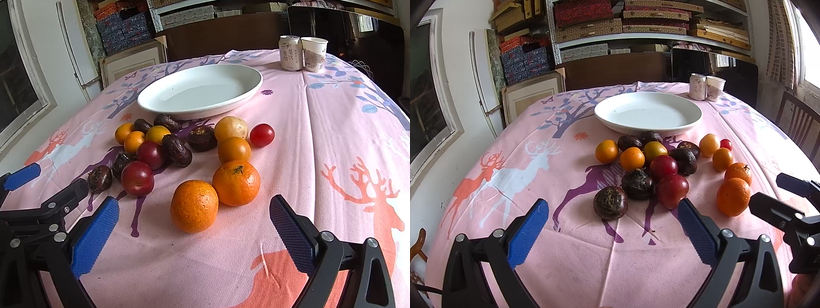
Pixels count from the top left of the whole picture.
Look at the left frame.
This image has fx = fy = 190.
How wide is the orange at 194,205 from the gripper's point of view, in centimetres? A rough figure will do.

about 4 centimetres

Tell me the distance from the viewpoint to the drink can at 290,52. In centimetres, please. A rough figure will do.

about 39 centimetres

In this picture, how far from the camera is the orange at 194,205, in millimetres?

about 139 millimetres

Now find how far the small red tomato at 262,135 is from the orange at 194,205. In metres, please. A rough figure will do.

about 0.13 metres

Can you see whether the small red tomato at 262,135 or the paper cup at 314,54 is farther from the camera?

the paper cup

